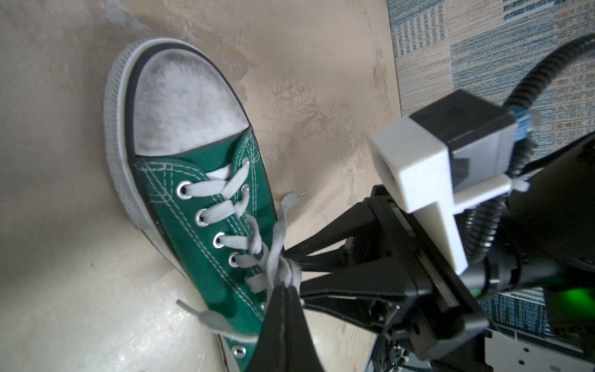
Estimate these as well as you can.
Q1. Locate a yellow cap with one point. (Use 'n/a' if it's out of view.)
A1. n/a

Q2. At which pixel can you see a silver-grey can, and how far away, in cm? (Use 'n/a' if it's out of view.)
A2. n/a

